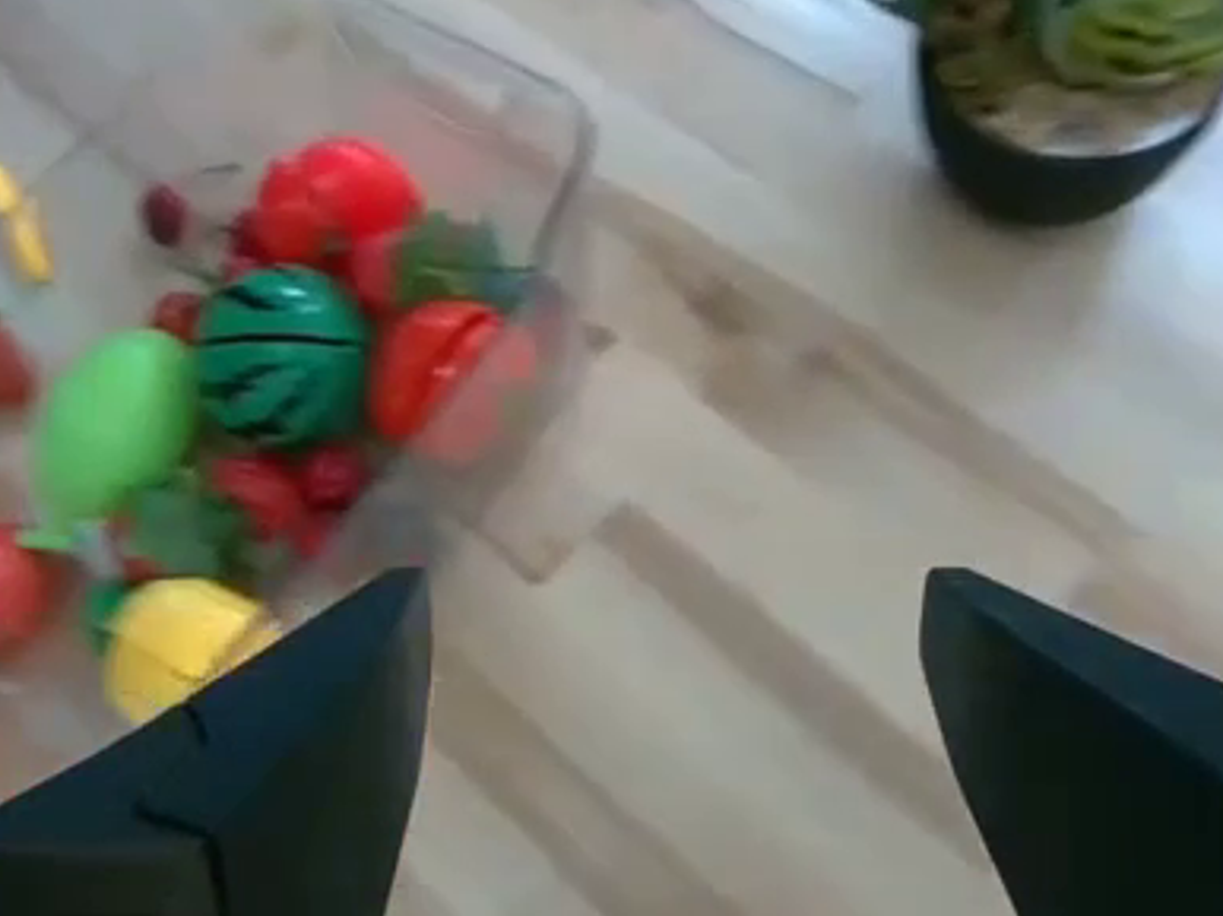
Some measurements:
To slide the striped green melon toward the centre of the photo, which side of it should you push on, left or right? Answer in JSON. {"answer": "left"}
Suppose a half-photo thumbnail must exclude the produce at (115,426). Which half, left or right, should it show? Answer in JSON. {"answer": "right"}
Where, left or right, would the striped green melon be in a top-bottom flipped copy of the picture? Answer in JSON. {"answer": "left"}
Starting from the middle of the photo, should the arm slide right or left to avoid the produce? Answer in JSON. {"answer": "right"}
